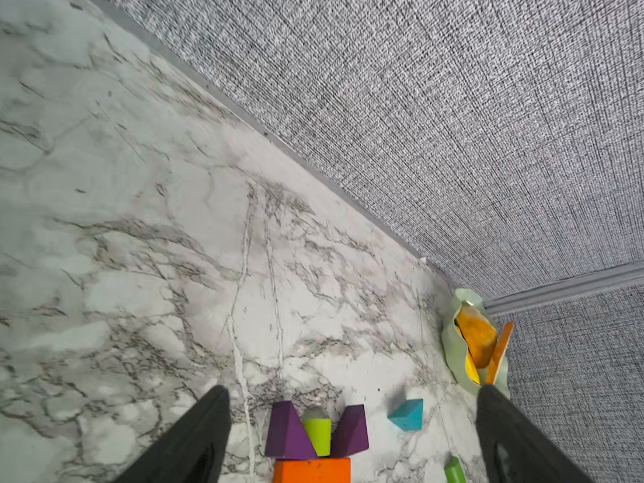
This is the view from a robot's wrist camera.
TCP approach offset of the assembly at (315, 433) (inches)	4
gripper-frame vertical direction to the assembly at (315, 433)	down
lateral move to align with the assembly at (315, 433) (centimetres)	3 left
